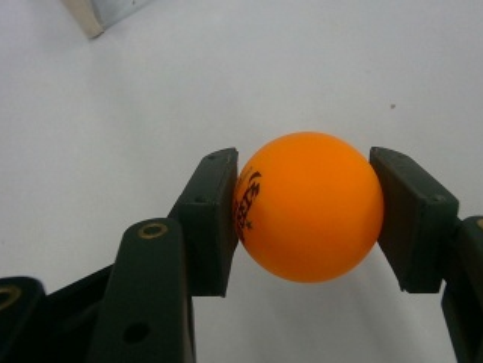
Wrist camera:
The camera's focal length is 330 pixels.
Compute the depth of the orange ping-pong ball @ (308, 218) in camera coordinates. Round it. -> 3 inches
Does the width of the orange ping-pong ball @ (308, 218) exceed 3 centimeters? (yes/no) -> yes
